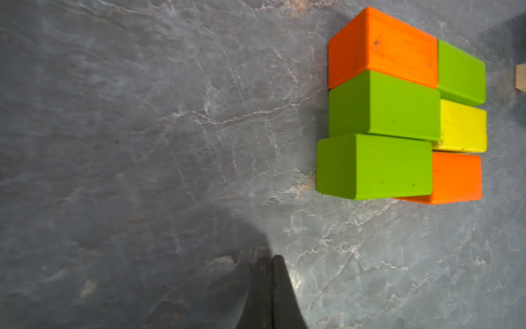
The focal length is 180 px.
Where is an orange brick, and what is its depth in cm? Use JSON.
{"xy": [377, 42], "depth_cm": 9.2}
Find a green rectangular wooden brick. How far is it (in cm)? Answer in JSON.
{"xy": [461, 87], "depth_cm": 12.1}
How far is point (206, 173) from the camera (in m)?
0.09
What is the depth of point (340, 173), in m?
0.09
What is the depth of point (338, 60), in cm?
10.9
